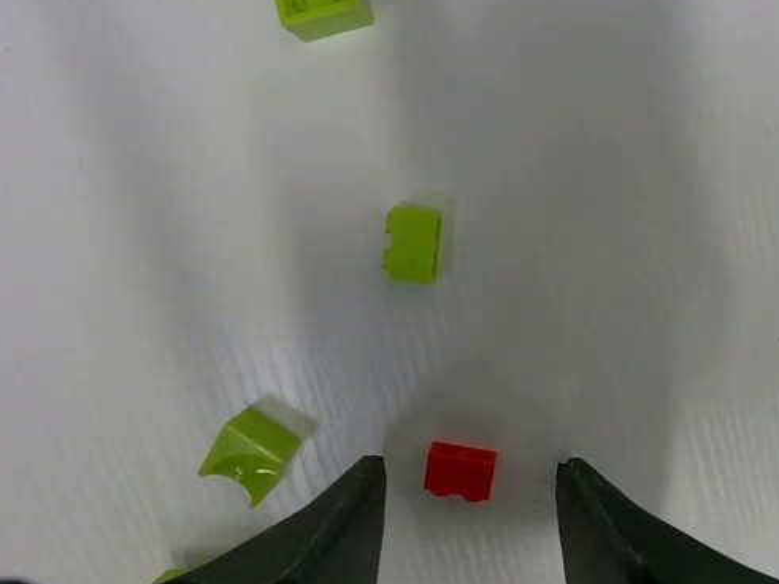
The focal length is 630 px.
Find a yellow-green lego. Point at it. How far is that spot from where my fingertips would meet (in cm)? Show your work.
Where the fingertips would meet: pixel (469, 471), depth ≈ 14.9 cm
Yellow-green lego: pixel (327, 15), depth ≈ 12.0 cm
Ahead = object depth - fingertip depth = 12.0 - 14.9 = -2.9 cm
Right of the fingertips ≈ -2.7 cm
Down from the fingertips ≈ -9.3 cm
Straight-line distance = √(ahead² + right² + down²) = √((-2.9)² + (-2.7)² + (-9.3)²) = 10.1 cm
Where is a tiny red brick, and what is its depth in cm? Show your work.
Pixel: (460, 468)
Opposite edges: (427, 467), (493, 478)
Span in pixels = √((493 - 427)² + (478 - 467)²) = 67 px
Real span ≈ 1.6 cm
Distance = focal length × real span / span in pixels = 630 × 1.6 / 67 = 15.0 cm
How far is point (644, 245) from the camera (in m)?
0.14
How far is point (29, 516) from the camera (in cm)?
16.6
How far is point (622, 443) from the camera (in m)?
0.15
